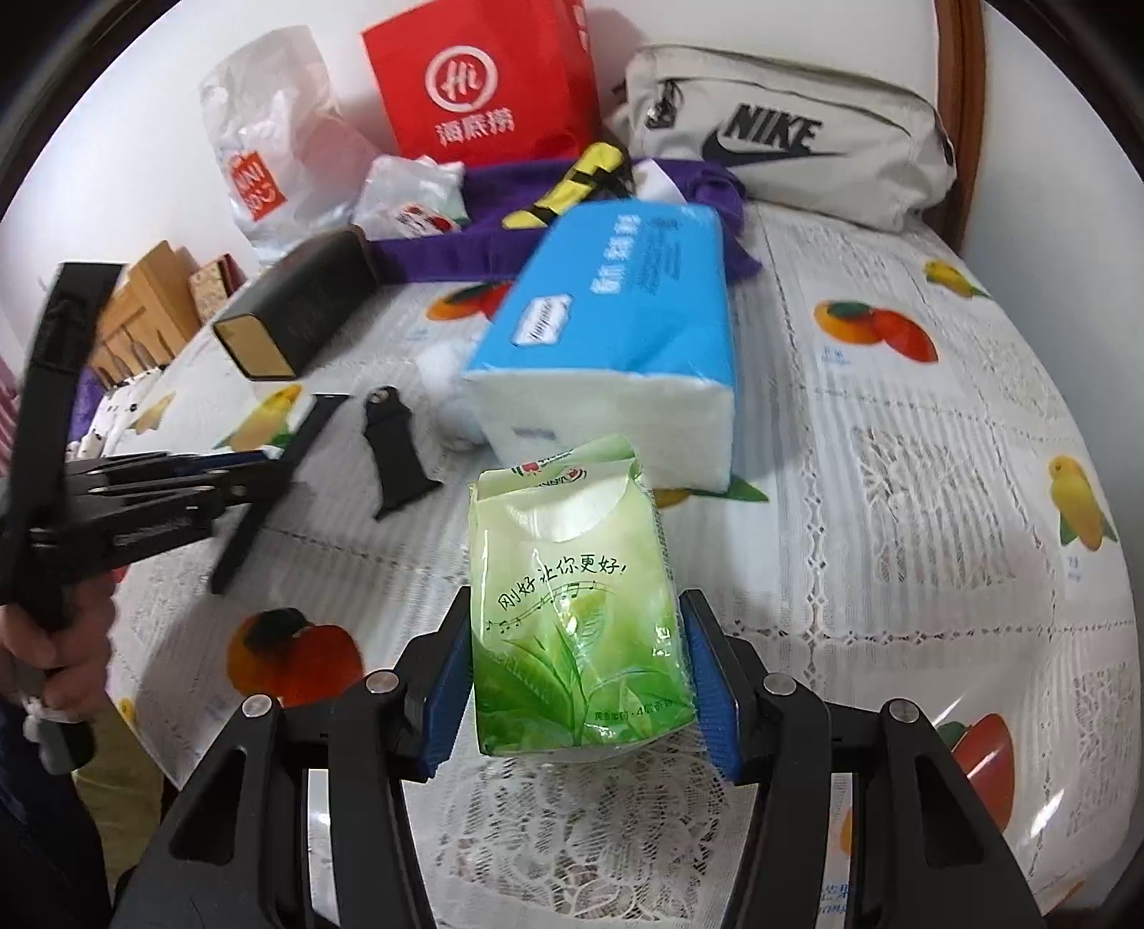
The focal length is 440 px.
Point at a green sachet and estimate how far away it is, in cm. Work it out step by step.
Pixel: (578, 633)
Edges: (472, 619), (672, 585)
Size in the image = √((672 - 472)² + (619 - 585)²) = 203 px
Physical size ≈ 4.8 cm
Depth = focal length × physical size / size in the image = 440 × 4.8 / 203 = 10.4 cm
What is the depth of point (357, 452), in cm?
20.0
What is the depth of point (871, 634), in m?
0.12
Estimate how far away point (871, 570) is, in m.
0.13
